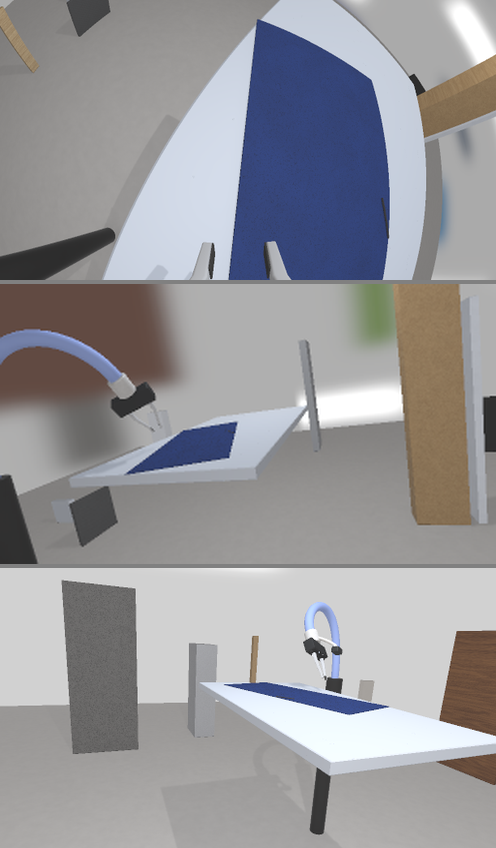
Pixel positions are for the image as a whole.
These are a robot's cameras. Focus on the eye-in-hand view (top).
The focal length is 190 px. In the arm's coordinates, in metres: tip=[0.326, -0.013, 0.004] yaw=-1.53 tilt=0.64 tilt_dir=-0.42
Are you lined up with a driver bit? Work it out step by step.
Driver bit: pixel (385, 218)
Spot straight below the gripper: (217, 234)
Error right in the picture: about 0.260 m
Error up in the picture: about -0.013 m (measured parallel to the ground, though from here the point appears above the landing spot)
Picture right, in the arm's axes = (cos(yaw), sin(yaw)) = (cos(-1.53), sin(-1.53)) = (0.041, -0.999)
Picture up, in the arm's axes = (-sin(yaw), cos(yaw)) = (0.999, 0.041)
Move = error right * picture right + error up * picture up = 0.260 * (0.041, -0.999) + (-0.013) * (0.999, 0.041) = (-0.002, -0.260) m
Goal = tip + move = (0.326, -0.013) + (-0.002, -0.260) = (0.324, -0.273) m
Distance to move = sqrt((-0.002)^2 + (-0.260)^2) = 0.260 m
Lined up (within 0.02 m)? 0.260 >= 0.02, so no
